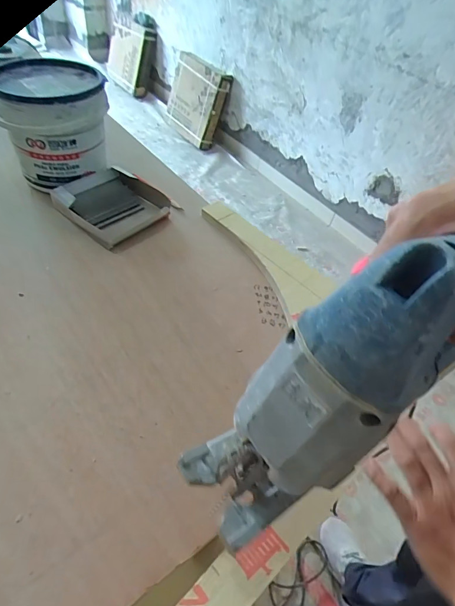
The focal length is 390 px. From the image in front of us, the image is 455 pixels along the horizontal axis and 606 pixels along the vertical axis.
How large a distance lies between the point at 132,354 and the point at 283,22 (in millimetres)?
1831

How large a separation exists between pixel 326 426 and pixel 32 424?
0.320 metres

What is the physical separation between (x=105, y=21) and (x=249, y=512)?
2.870 m

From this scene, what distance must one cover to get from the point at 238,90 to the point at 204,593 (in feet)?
7.159

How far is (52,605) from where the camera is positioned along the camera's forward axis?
29.0 cm

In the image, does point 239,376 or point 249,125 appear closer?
point 239,376

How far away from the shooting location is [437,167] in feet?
5.022

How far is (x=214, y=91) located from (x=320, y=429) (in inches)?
85.49

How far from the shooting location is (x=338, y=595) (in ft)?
3.059

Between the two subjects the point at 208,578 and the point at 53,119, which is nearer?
the point at 208,578

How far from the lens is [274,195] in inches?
80.69

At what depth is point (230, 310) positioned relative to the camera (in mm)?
521

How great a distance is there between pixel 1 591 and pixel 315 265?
5.521ft

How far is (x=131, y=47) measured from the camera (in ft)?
7.455

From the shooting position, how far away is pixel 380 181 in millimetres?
1728

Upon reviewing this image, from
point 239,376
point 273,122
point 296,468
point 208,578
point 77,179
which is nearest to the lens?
point 296,468

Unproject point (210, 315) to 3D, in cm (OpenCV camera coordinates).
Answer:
(-2.3, 1.7, 51.1)

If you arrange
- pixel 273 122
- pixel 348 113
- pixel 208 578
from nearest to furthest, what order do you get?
pixel 208 578, pixel 348 113, pixel 273 122

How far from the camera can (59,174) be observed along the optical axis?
59.6cm

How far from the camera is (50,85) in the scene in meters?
0.554

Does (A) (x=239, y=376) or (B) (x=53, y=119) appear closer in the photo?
(A) (x=239, y=376)

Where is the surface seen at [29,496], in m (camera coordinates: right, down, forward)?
(-0.179, 0.175, 0.338)

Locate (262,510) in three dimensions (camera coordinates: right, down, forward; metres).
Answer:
(0.023, 0.139, 0.252)
